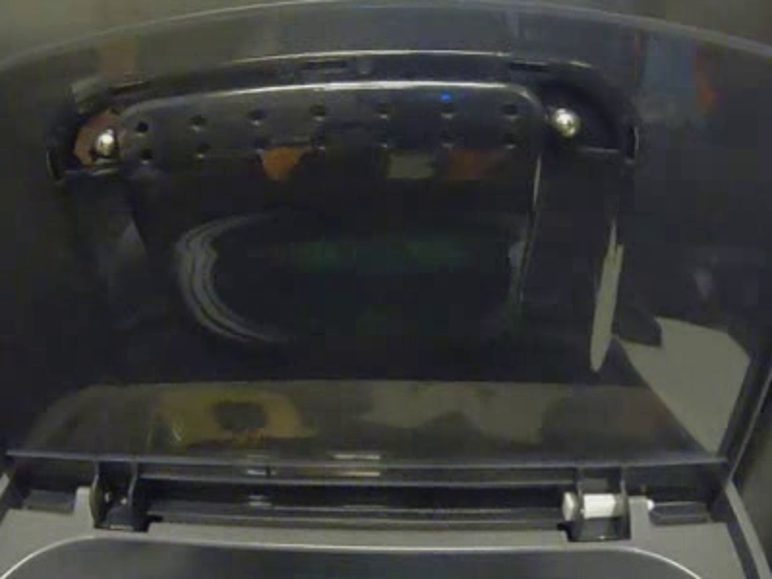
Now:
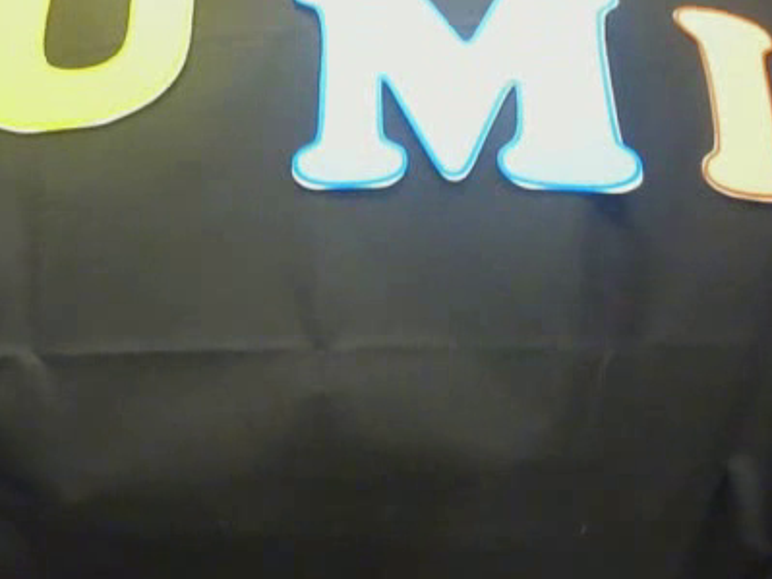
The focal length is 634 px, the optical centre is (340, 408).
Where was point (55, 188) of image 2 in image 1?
out of view
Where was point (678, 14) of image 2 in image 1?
out of view
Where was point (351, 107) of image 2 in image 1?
out of view
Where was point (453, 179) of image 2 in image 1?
out of view
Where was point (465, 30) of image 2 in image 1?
out of view
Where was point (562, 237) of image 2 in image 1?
out of view
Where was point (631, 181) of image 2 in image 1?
out of view
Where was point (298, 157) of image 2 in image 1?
out of view
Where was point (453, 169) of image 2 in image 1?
out of view
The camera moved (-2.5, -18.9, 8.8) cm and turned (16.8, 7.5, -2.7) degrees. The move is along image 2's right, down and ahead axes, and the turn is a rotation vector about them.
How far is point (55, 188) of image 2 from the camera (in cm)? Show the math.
In image 1: out of view, so can't triangulate
Depth ≈ 58.8 cm
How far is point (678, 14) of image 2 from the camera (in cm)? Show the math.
In image 1: out of view, so can't triangulate
Depth ≈ 53.5 cm
